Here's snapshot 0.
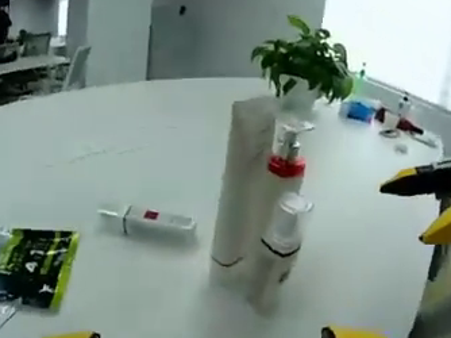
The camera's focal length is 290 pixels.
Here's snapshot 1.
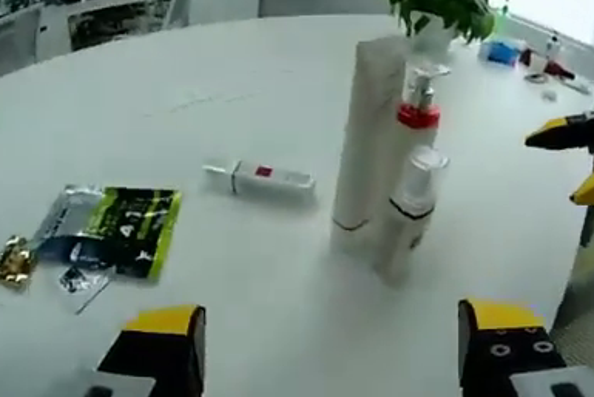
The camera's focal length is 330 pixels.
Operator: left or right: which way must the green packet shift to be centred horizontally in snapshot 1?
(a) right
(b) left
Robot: a
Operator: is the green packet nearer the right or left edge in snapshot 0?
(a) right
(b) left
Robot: b
